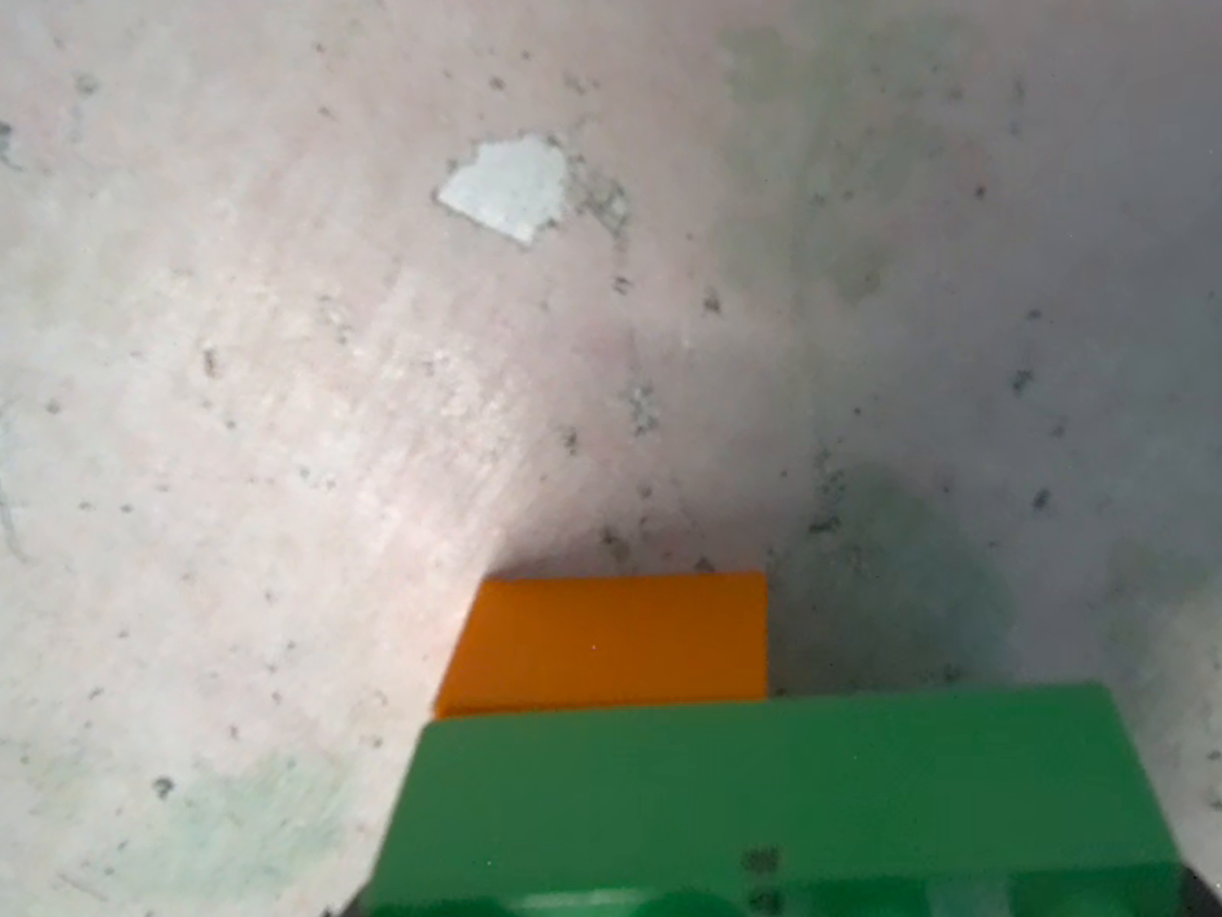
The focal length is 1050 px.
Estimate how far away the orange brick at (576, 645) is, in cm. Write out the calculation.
True span ≈ 3.2 cm
Edges: (455, 649), (766, 640)
Span in pixels = √((766 − 455)² + (649 − 640)²) = 311 px
Depth = focal length × true span / span in pixels = 1050 × 3.2 / 311 = 10.8 cm
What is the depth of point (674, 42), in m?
0.096
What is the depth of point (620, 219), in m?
0.102
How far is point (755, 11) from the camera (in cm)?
9.5
